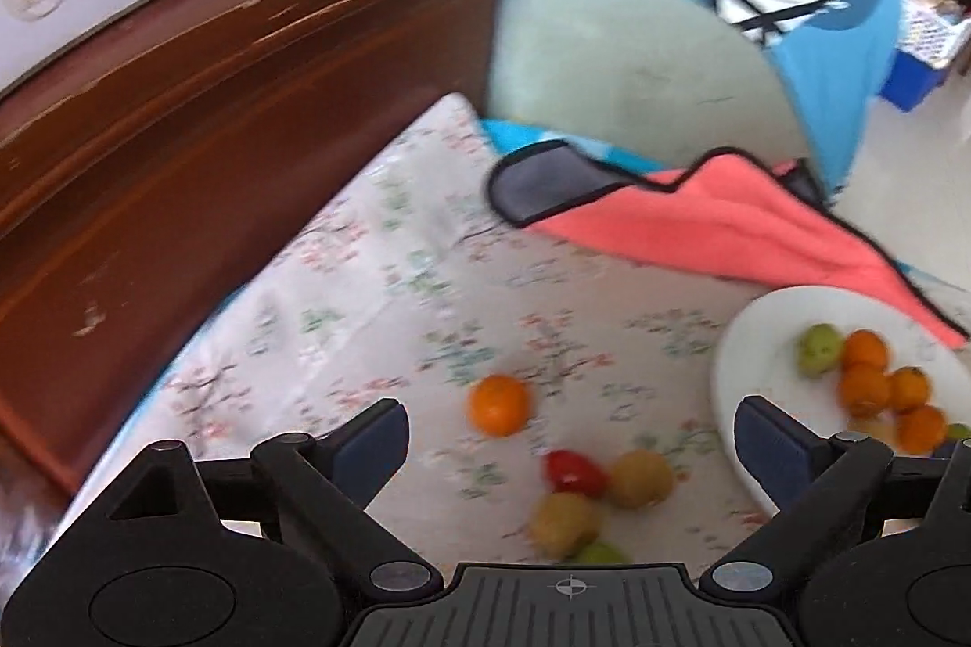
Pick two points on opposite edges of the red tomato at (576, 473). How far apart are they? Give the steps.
Real size ≈ 2.8 cm
Edge pixels: (544, 468), (607, 478)
Apparent size = sqrt((607 - 544)^2 + (478 - 468)^2) = 64 px
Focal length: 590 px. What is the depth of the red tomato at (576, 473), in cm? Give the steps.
Distance = focal length * real size / apparent size = 590 * 2.8 / 64 = 25.8 cm
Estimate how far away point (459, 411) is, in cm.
27.3
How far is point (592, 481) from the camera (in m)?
0.244
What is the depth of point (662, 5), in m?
0.404
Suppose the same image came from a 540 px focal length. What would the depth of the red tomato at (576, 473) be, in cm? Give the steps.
Distance = focal length * real size / apparent size = 540 * 2.8 / 64 = 23.6 cm
